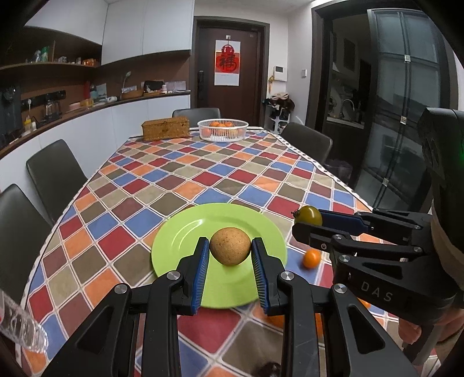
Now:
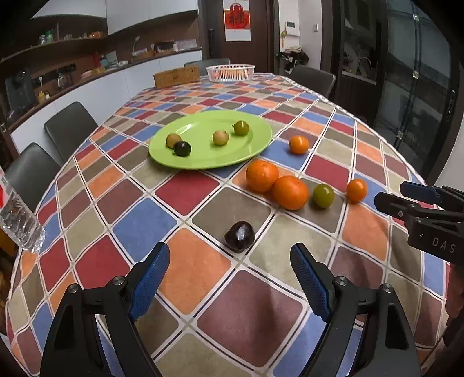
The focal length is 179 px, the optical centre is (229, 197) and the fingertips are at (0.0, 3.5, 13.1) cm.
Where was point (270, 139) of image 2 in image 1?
[284, 258]
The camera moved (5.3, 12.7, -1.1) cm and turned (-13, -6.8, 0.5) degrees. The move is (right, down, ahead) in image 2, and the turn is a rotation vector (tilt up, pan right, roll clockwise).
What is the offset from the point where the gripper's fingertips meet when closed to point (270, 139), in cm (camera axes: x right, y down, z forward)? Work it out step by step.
In image 1: (284, 258)
Lens distortion: too large to triangulate
Estimated depth ~ 26.9 cm
Right of the camera ~ 6.4 cm
Down from the camera ~ -9.1 cm
Offset = (right, down, depth) - fingertips = (6.4, -9.1, 26.9) - (0.0, 3.5, 13.1) = (6.4, -12.6, 13.8) cm
Between the fingers? no
